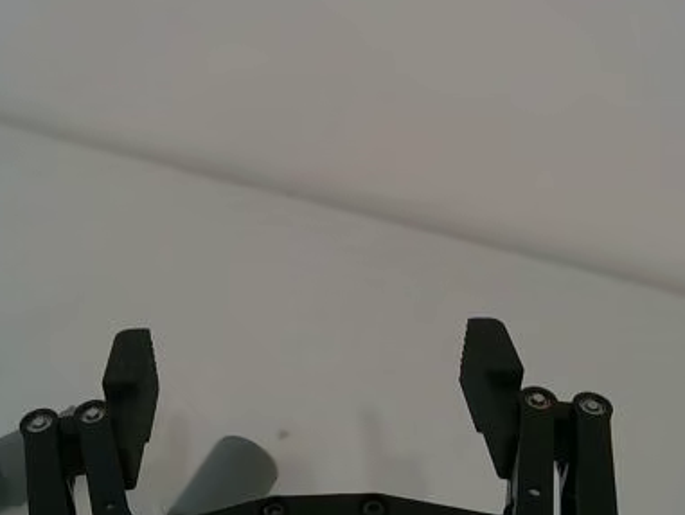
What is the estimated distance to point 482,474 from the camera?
341 millimetres

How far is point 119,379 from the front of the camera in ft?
0.51

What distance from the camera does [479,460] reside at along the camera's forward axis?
1.141 ft

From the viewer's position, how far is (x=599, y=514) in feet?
0.44

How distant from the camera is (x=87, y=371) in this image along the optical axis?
36.6cm

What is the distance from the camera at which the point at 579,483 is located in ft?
0.46

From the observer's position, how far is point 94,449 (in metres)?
0.14
